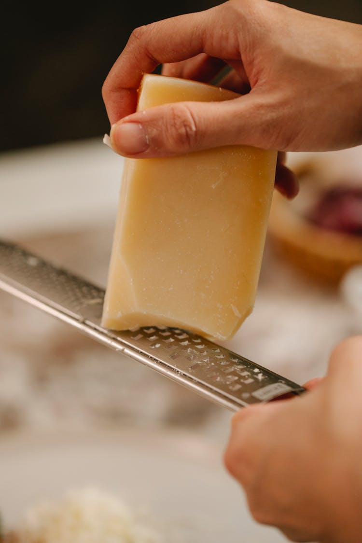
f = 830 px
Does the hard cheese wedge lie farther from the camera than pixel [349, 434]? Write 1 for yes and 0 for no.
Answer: 1
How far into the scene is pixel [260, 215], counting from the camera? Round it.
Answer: ~0.36 m.
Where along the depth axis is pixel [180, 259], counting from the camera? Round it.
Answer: ~0.36 m.
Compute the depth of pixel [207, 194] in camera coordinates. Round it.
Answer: ~0.35 m.
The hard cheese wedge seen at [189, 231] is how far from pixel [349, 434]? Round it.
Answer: ~0.12 m.
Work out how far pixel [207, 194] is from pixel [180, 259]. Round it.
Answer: ~0.03 m.
